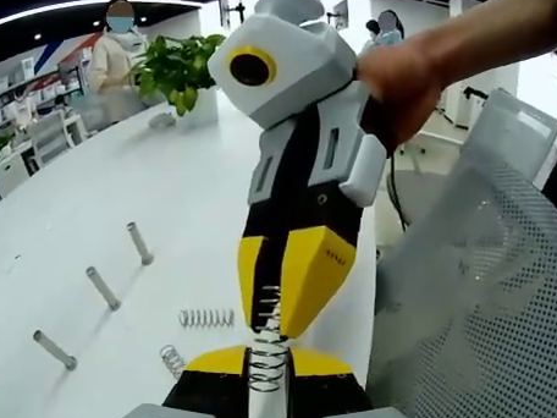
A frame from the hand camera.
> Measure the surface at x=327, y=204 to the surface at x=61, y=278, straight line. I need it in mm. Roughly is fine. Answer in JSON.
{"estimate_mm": 377}
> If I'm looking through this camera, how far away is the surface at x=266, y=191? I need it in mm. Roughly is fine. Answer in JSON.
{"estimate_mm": 144}
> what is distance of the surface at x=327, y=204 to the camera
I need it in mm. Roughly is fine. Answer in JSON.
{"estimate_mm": 105}
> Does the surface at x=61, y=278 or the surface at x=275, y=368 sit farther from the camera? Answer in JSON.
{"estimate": "surface at x=61, y=278"}
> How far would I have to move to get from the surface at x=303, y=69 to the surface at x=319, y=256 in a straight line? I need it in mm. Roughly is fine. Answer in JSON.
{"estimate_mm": 95}
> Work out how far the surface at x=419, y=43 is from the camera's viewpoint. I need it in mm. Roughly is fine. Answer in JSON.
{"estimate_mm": 149}
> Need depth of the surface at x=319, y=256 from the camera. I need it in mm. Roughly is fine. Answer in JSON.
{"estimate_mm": 99}
